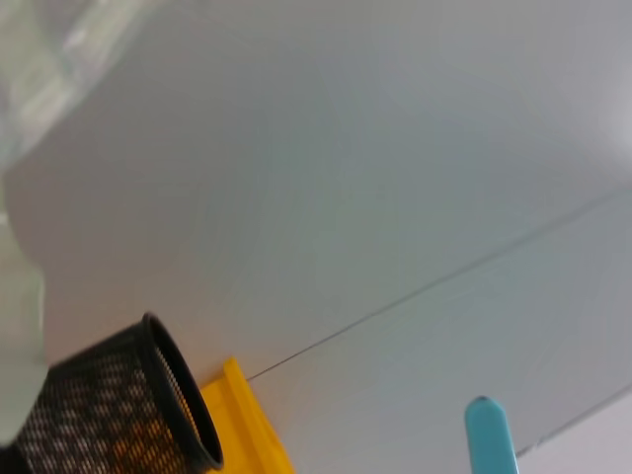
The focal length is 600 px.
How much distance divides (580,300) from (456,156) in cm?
29.2

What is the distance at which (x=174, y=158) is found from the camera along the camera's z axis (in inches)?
15.02

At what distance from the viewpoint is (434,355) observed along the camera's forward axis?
612 millimetres

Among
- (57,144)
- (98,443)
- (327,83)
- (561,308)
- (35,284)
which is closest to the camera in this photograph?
(98,443)

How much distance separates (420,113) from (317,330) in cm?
20.4

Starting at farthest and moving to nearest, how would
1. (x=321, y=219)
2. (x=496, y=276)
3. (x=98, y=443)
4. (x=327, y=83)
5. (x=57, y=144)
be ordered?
(x=496, y=276) → (x=321, y=219) → (x=327, y=83) → (x=57, y=144) → (x=98, y=443)

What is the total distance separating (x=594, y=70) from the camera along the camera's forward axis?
0.488 meters

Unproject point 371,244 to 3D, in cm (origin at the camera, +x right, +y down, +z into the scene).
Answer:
(5.1, 0.4, 49.2)

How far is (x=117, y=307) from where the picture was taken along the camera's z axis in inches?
16.73

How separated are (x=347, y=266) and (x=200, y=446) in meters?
0.254

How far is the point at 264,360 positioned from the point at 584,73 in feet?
1.154

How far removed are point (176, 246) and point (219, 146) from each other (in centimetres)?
7.8

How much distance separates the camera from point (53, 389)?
0.264 metres

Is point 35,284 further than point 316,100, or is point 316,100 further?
point 316,100

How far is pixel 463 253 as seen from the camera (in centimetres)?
54.3

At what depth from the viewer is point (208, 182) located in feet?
1.313

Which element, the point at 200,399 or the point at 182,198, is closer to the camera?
the point at 200,399

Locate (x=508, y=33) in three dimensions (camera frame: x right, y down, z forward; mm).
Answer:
(142, -148, 433)

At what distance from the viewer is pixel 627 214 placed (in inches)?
24.20

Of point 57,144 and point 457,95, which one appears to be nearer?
point 57,144

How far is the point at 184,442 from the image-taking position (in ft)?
0.847

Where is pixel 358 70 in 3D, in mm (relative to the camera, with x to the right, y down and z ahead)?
(33, -113, 401)

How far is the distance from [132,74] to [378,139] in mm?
178
